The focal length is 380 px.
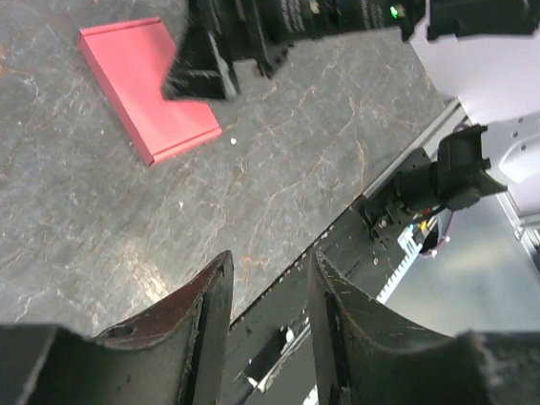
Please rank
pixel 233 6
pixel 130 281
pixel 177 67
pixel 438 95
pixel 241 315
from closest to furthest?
pixel 233 6 → pixel 177 67 → pixel 130 281 → pixel 241 315 → pixel 438 95

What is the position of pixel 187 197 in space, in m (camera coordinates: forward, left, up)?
(0.373, 0.082, 0.005)

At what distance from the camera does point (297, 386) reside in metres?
0.386

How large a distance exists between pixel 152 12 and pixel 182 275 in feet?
0.911

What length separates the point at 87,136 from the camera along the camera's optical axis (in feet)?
1.094

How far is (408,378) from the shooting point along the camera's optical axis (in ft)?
0.150

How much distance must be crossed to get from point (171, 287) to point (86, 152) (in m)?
0.142

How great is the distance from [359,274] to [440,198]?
0.147 metres

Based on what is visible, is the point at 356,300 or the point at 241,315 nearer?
the point at 356,300

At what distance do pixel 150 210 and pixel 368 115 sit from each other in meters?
0.367

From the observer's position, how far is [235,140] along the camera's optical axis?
42.0cm

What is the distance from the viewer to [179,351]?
6.8 centimetres

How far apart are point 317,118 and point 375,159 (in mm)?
115

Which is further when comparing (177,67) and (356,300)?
(177,67)

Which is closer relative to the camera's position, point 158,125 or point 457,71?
point 158,125

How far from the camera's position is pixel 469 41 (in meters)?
0.663

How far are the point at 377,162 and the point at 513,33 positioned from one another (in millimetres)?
321

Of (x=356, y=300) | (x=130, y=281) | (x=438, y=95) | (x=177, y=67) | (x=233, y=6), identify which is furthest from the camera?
(x=438, y=95)

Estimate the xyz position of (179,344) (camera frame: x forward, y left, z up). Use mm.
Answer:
(68, 17, -26)

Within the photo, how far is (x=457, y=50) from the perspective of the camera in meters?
0.684

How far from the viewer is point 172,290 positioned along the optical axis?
0.344m

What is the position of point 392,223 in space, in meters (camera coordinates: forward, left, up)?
(0.520, -0.171, -0.030)

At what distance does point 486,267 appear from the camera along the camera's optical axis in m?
0.648
